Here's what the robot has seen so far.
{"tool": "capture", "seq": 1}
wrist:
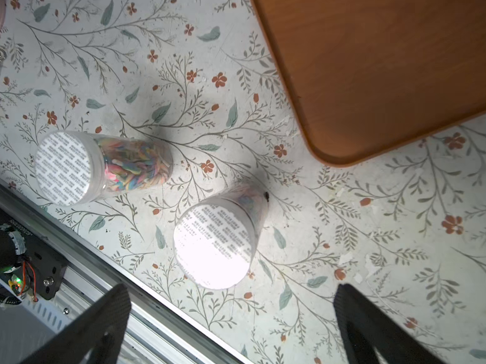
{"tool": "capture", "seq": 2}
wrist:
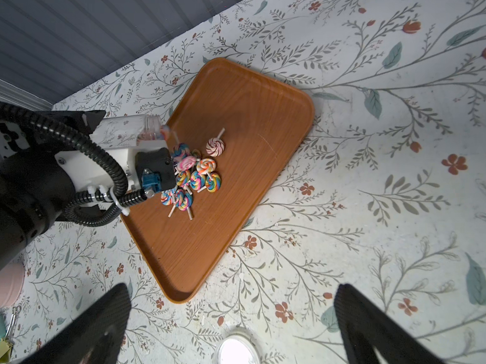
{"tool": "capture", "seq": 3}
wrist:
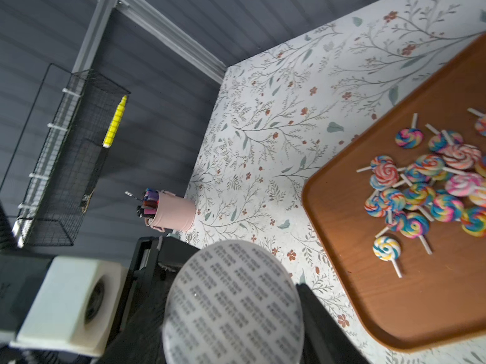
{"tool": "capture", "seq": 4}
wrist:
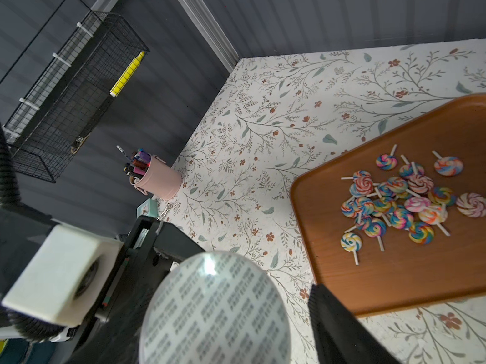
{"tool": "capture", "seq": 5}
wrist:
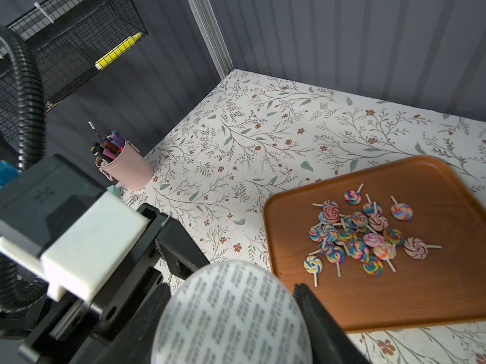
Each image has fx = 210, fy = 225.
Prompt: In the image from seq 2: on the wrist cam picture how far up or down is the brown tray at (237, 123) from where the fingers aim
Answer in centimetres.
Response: Up: 1.7 centimetres

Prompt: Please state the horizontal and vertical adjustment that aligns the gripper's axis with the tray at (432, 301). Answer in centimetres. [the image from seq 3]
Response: Right: 19.7 centimetres; down: 11.2 centimetres

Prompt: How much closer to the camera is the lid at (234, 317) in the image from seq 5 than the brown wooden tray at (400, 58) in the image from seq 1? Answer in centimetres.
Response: 13.5 centimetres

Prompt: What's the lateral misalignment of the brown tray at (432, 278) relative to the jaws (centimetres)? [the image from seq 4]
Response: Right: 23.2 centimetres

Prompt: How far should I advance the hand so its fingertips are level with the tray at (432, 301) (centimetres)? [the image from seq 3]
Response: Approximately 7.6 centimetres

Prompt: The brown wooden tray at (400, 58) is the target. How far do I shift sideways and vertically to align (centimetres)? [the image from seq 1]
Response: Right: 15.6 centimetres; up: 9.3 centimetres

